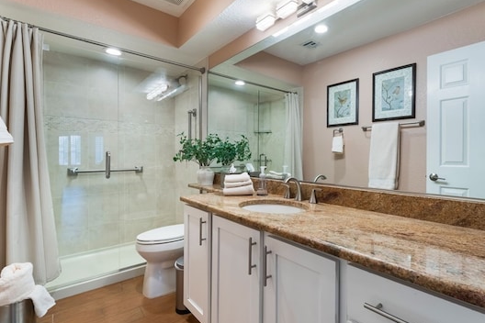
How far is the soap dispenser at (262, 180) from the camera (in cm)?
184.2
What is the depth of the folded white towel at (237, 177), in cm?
181.5
